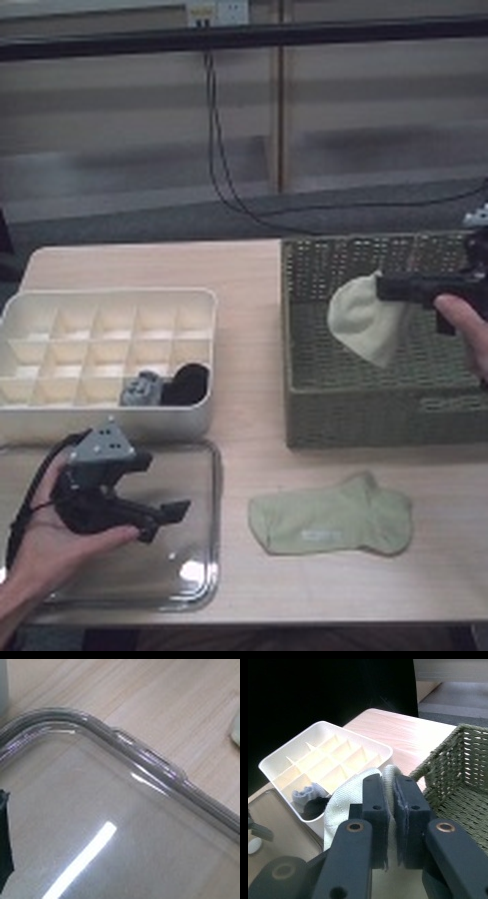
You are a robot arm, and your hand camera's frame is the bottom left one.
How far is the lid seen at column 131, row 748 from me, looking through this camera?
I'd estimate 17.5 cm.
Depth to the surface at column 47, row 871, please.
Around 14.1 cm.
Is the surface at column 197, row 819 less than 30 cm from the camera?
yes
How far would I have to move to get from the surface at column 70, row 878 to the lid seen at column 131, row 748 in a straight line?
Just about 6.6 cm.
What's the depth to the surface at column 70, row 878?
That's 14.1 cm.
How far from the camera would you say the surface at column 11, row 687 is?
Around 19.0 cm.
